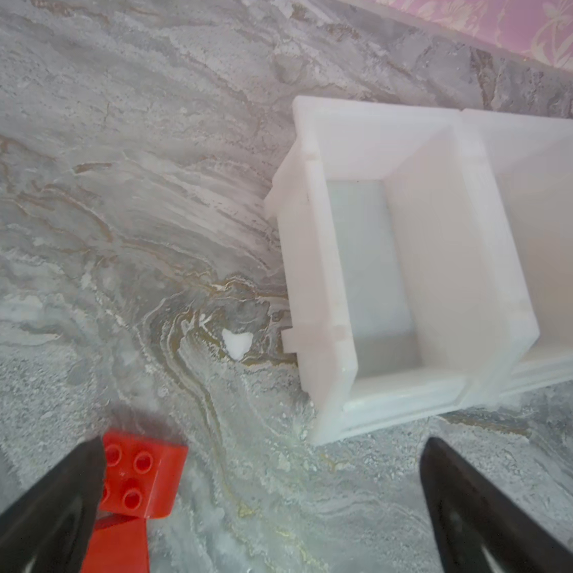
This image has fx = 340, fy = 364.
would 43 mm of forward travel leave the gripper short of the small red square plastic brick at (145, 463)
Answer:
yes
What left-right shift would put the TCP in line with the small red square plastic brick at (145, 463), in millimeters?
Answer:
left 60 mm
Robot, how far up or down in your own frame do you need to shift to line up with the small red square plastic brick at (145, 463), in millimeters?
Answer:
down 83 mm
